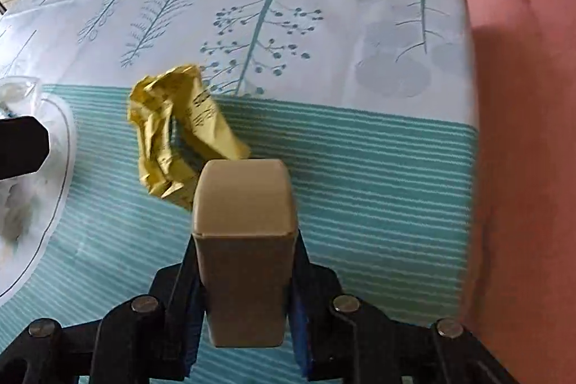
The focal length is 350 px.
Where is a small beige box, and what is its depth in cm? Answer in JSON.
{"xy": [245, 208], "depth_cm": 8.7}
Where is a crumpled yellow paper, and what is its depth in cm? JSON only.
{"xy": [156, 115], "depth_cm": 15.8}
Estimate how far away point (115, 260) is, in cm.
17.6
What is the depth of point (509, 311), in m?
0.203
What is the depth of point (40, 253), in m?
0.192
